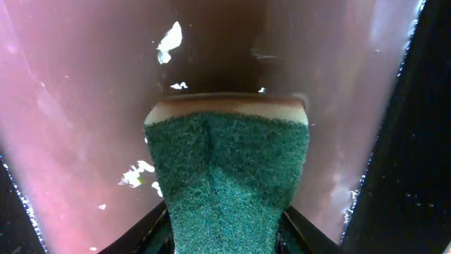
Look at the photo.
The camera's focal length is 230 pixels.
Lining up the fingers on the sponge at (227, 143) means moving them 2 millimetres right and 35 millimetres up.
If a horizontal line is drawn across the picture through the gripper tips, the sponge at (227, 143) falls above it.
